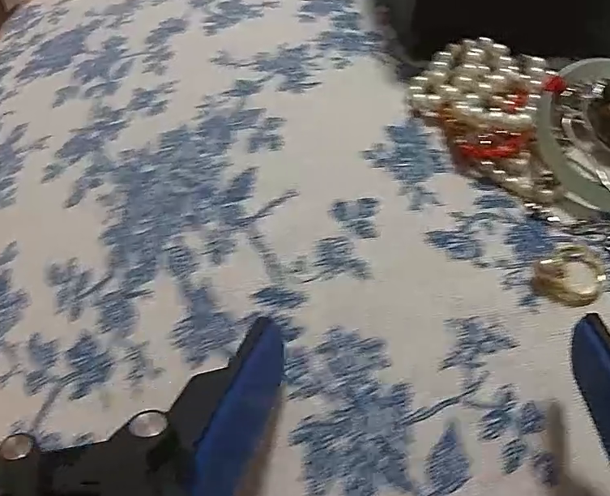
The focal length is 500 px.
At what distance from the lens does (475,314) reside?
143 millimetres

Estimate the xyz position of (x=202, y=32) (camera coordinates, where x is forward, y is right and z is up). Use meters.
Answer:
(0.268, -0.065, 0.121)

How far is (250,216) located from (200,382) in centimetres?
8.5

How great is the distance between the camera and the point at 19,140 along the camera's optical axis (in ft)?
0.72

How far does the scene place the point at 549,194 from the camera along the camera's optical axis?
0.17 metres

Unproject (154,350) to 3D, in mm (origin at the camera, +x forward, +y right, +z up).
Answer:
(146, -47, -31)

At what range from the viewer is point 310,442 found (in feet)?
0.41

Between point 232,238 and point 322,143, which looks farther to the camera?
point 322,143

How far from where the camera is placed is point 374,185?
180 mm

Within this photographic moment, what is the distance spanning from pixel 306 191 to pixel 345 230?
0.02 m

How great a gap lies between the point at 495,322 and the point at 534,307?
14mm

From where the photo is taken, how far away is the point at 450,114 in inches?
7.36

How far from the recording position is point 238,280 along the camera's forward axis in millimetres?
159

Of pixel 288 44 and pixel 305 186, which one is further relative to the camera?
pixel 288 44

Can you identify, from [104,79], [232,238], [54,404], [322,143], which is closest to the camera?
[54,404]

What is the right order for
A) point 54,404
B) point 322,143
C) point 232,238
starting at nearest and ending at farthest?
point 54,404 < point 232,238 < point 322,143

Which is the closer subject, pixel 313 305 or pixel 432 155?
pixel 313 305

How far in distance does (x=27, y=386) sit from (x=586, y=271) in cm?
18.8

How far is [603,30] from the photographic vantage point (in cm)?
21.2

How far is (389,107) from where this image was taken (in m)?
0.21

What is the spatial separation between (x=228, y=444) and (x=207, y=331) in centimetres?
6.2

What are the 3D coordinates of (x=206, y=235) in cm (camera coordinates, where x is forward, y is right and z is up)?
(17.2, -3.5, 0.4)

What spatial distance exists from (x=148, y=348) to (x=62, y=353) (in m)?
0.03
